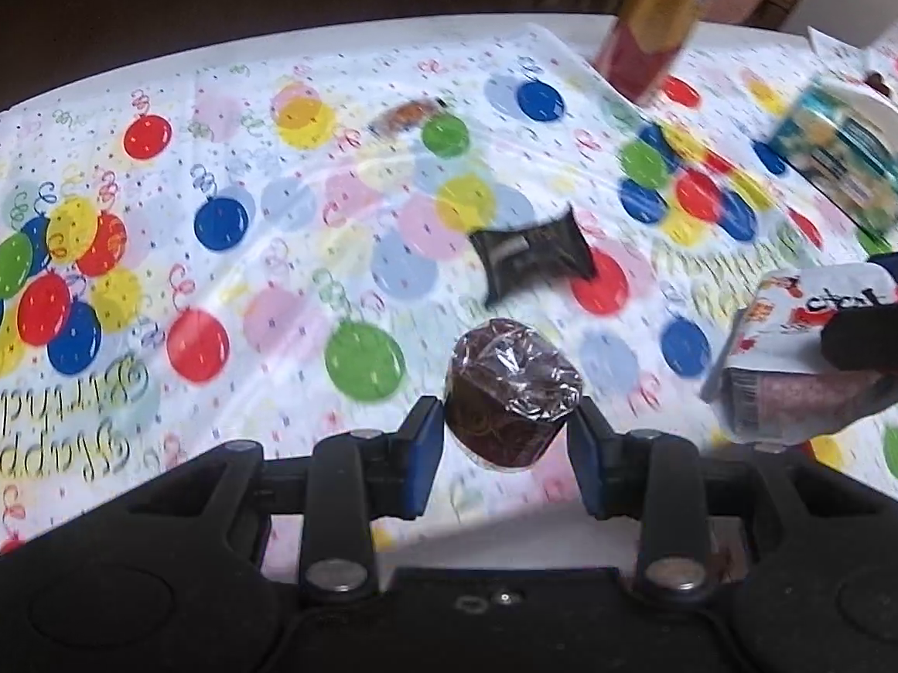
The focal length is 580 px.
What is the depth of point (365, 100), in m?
0.430
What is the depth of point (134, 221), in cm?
33.1
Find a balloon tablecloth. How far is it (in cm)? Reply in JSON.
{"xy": [227, 290], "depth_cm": 32.6}
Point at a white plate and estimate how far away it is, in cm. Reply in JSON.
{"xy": [885, 120], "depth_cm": 44.3}
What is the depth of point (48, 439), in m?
0.246
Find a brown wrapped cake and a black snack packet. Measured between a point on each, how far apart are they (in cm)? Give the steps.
Brown wrapped cake: at (510, 402), depth ≈ 14.1 cm
Black snack packet: at (533, 255), depth ≈ 36.0 cm
Offset across the image ≈ 4.6 cm
Depth offset = 36.0 - 14.1 = 21.9 cm
Total distance = sqrt(offset across the image^2 + depth offset^2) = sqrt(4.6^2 + 21.9^2) = 22.4 cm
